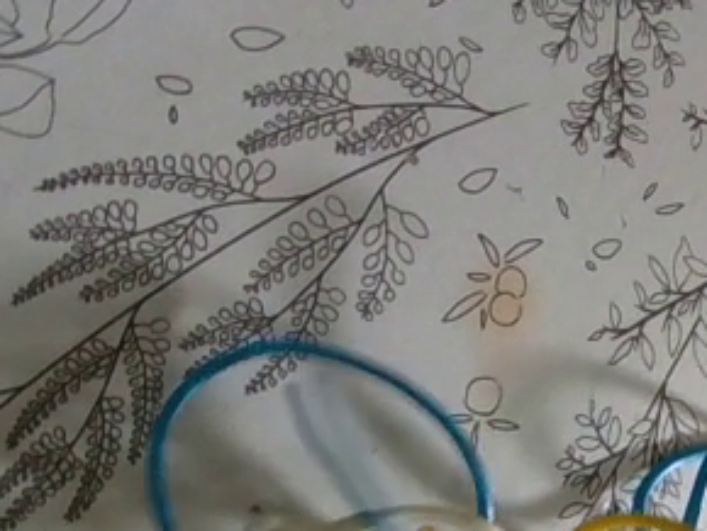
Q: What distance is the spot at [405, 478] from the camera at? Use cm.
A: ~12.7 cm
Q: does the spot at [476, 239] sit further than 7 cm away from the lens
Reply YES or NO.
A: YES
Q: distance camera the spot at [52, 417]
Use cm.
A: ~11.2 cm
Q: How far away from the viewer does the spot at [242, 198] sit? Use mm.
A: ~123 mm
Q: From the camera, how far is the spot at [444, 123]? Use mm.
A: ~135 mm
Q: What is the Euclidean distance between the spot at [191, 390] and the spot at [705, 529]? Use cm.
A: ~8.2 cm
